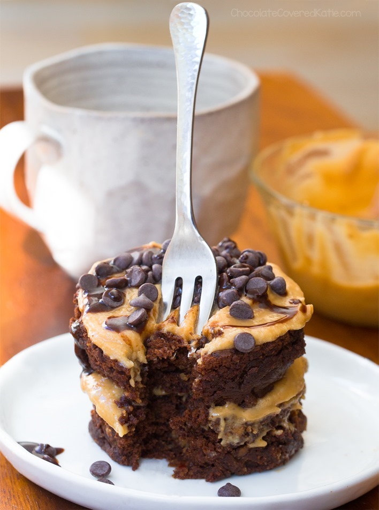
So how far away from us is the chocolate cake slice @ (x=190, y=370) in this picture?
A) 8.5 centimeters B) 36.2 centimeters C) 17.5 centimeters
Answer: B) 36.2 centimeters
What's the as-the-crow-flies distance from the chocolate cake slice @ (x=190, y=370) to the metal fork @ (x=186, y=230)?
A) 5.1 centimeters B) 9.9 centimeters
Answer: A) 5.1 centimeters
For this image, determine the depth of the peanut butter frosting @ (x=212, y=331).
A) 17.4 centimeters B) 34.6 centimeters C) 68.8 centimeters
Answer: B) 34.6 centimeters
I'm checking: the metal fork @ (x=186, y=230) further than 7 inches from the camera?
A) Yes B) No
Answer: A) Yes
